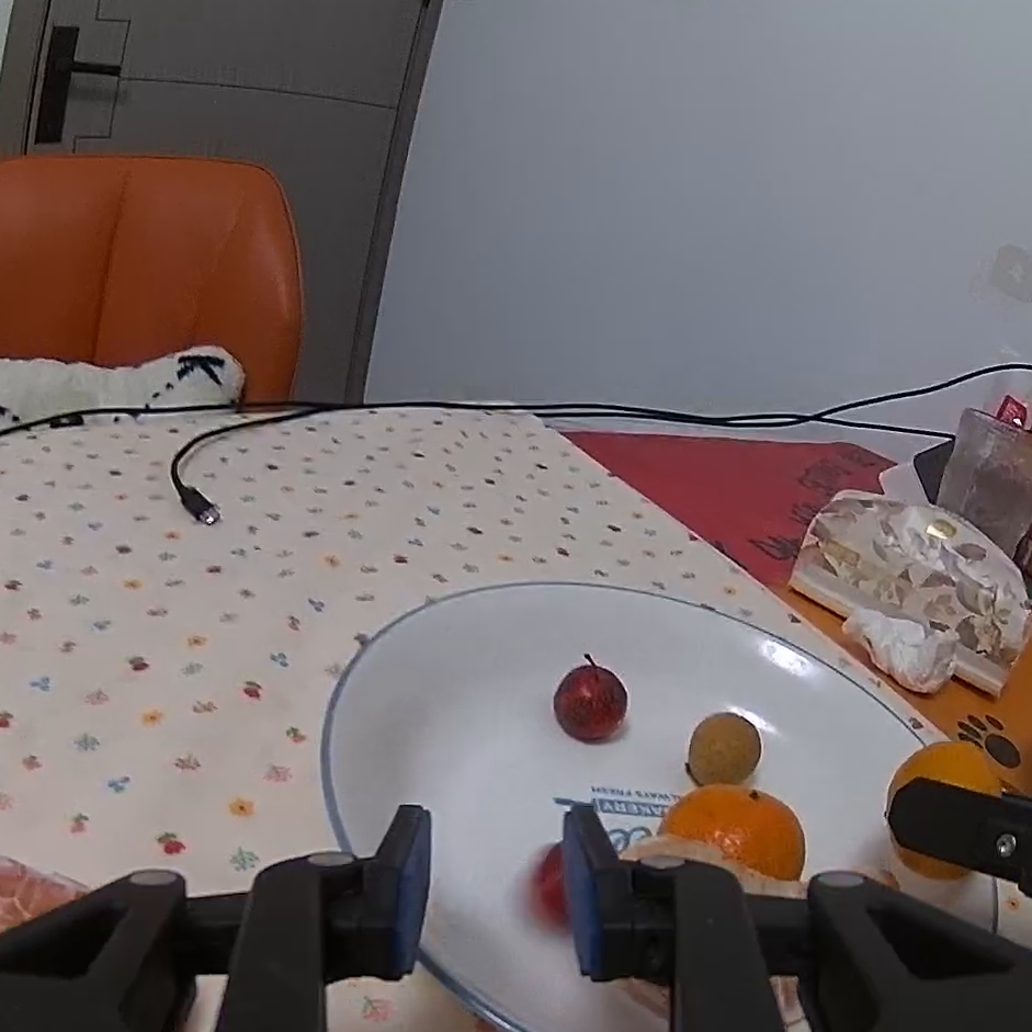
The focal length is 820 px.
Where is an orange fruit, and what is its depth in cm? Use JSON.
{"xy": [750, 827], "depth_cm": 21.0}
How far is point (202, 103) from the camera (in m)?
1.283
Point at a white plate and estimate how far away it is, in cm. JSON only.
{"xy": [440, 718], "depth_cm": 25.7}
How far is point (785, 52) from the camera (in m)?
0.822
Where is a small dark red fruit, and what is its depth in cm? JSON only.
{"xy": [592, 698], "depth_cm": 27.6}
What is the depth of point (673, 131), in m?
1.006
